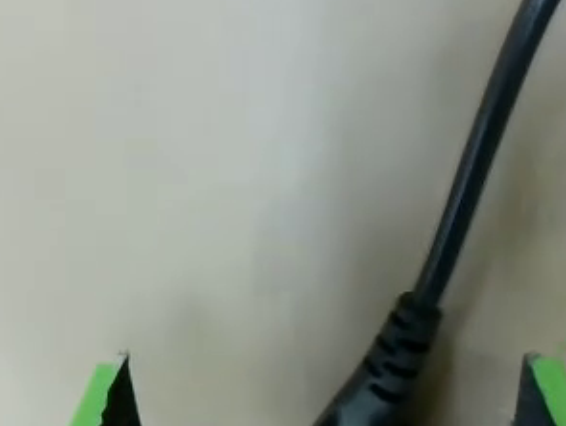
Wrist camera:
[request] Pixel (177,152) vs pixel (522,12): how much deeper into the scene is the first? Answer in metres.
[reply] 0.036 meters.
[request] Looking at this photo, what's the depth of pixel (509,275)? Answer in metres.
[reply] 0.160 meters.
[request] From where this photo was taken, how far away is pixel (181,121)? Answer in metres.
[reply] 0.170 meters.
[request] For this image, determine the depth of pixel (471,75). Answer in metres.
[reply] 0.150 meters.
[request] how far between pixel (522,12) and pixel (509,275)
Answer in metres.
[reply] 0.062 meters.
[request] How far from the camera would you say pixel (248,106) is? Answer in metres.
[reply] 0.165 meters.
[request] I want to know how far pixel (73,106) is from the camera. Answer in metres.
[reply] 0.176 meters.
